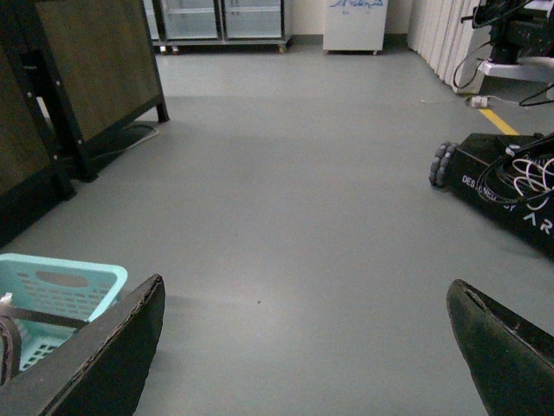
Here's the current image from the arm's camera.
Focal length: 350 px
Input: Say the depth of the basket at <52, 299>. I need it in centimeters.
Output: 65.9 centimetres
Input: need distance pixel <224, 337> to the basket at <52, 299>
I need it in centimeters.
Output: 34.1 centimetres
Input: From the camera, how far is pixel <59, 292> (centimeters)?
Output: 65.1 centimetres
